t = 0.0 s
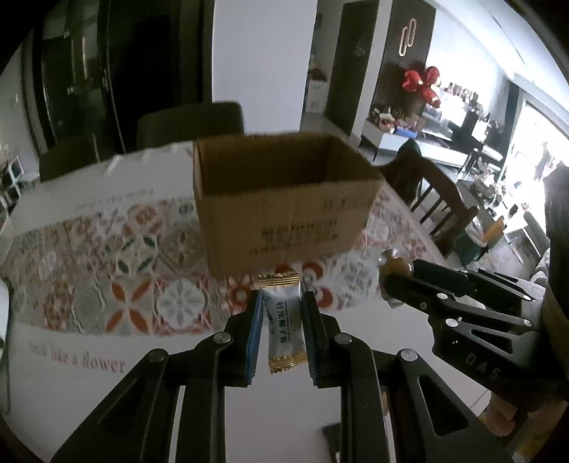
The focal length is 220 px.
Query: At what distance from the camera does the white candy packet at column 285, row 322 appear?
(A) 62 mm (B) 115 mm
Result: B
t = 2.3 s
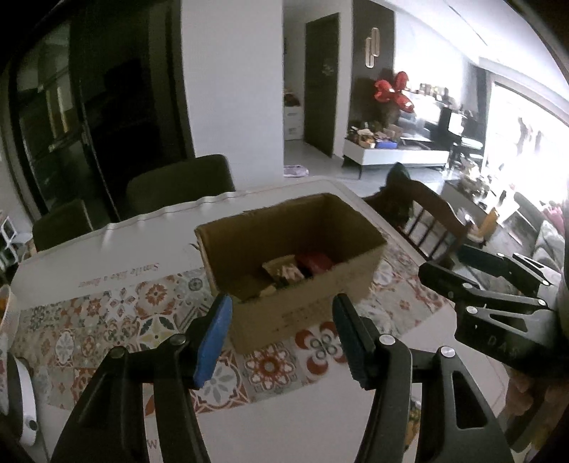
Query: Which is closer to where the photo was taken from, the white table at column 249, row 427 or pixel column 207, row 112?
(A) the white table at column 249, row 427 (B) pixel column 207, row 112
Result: A
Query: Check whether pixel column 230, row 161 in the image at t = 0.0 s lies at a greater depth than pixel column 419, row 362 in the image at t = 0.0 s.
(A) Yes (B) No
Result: A
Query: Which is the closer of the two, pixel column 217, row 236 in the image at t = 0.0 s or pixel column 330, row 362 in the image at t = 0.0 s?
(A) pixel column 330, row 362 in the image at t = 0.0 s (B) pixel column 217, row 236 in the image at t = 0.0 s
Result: A
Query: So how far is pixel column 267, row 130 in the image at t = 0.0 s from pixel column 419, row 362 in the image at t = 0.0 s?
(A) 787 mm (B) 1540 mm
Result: B
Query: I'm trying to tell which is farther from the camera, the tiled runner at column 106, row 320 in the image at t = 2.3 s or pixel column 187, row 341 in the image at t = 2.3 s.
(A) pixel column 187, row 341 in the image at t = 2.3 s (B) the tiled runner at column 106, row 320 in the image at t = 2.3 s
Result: B
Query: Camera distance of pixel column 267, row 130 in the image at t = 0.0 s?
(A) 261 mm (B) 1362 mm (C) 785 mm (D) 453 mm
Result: B
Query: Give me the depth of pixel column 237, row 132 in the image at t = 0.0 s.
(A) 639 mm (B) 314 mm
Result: A
